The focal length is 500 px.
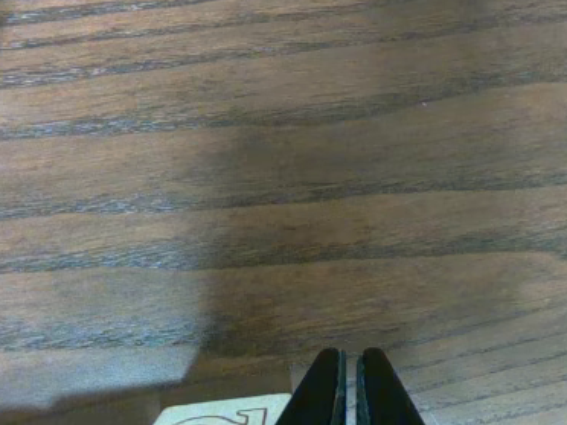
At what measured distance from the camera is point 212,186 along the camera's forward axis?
0.116 m

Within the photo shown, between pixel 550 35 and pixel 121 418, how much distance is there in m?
0.135

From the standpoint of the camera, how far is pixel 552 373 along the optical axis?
11.3cm

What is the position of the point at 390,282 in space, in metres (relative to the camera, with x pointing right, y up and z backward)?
(0.025, -0.016, -0.114)

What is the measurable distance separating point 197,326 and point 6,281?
43mm

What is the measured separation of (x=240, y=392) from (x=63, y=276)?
47 millimetres

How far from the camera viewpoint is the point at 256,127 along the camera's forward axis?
115mm

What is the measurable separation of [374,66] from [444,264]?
0.163ft

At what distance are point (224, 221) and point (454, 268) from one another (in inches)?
2.16

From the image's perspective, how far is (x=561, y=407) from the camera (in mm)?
112

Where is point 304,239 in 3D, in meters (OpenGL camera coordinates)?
(0.005, -0.006, -0.115)

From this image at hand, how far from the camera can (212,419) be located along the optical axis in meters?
0.108

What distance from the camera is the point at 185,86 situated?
11.6 centimetres

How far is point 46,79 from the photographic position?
0.117 metres

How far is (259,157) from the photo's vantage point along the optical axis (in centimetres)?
11.5

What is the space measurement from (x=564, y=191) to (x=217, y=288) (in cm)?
8.6

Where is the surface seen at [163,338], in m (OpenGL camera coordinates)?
(-0.026, -0.028, -0.116)

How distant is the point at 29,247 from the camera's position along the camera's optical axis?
117 mm
